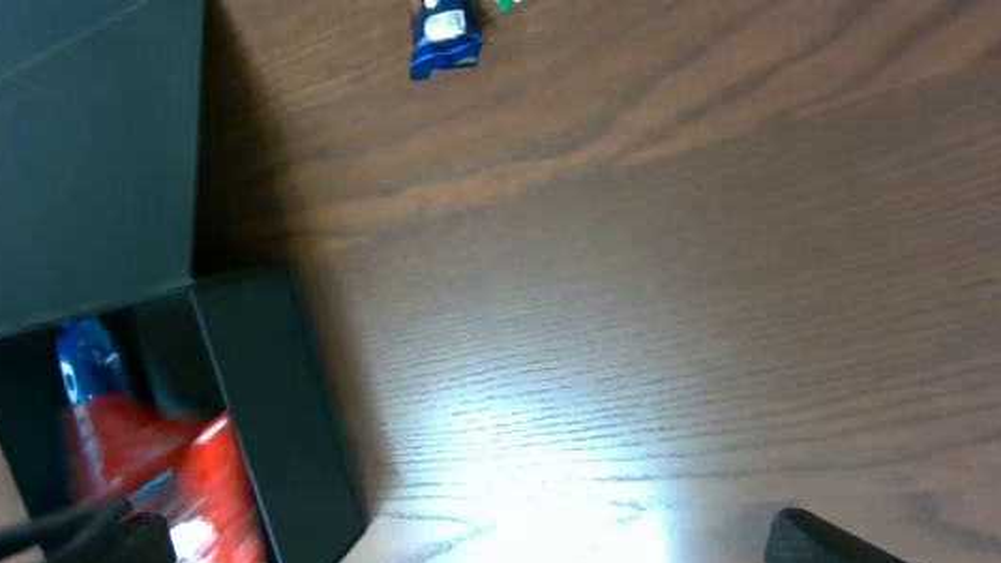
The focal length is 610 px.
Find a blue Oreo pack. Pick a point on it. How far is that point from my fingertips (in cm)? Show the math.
Where the fingertips would meet: pixel (459, 558), depth ~ 9.5 cm
Blue Oreo pack: pixel (448, 36), depth ~ 28.1 cm
Forward = object depth - fingertip depth = 28.1 - 9.5 = 18.6 cm
Right of the fingertips ~ -0.5 cm
Down from the fingertips ~ -17.3 cm
Total distance = sqrt(forward**2 + right**2 + down**2) = sqrt(18.6**2 + (-0.5)**2 + (-17.3)**2) = 25.4 cm
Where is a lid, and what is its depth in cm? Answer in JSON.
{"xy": [77, 244], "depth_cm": 33.4}
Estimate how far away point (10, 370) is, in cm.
38.9
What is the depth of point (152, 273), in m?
0.30
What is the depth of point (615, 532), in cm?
33.8
